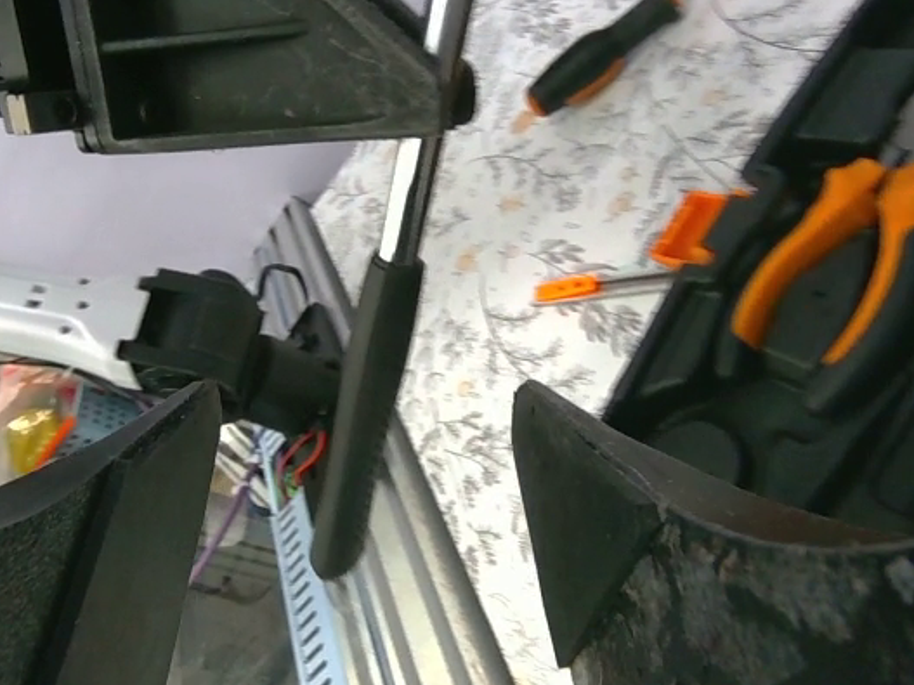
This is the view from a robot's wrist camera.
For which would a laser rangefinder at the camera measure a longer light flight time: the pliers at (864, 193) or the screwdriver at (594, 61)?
the screwdriver
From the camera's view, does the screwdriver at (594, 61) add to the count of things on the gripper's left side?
no
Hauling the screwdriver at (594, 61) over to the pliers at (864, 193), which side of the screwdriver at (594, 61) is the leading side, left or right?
right
